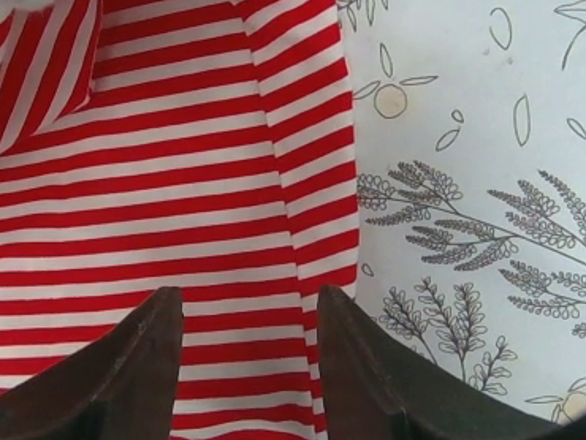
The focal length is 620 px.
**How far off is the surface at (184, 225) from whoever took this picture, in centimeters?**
18.9

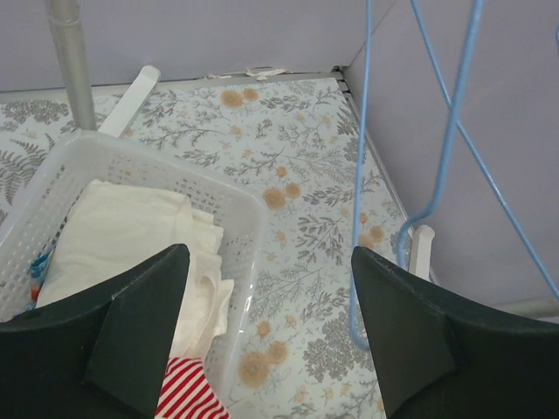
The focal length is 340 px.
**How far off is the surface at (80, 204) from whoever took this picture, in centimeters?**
42.1

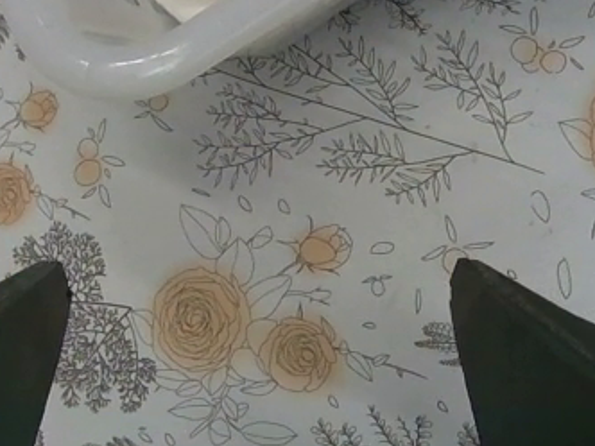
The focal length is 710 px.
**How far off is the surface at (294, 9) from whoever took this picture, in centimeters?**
16.0

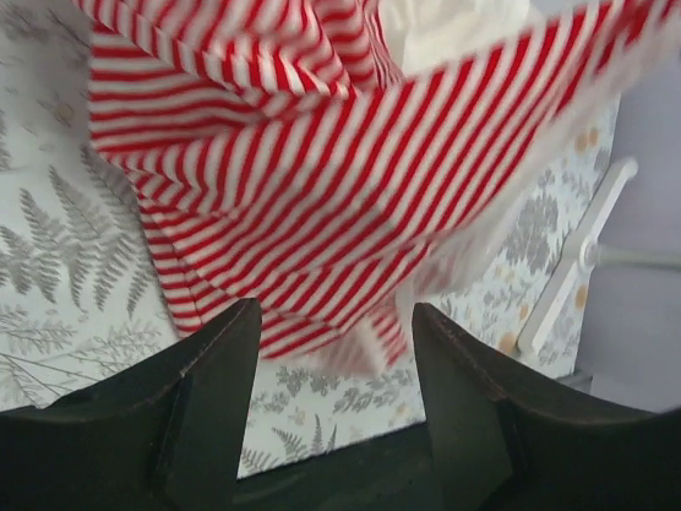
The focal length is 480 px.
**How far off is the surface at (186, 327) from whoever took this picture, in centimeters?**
30.7

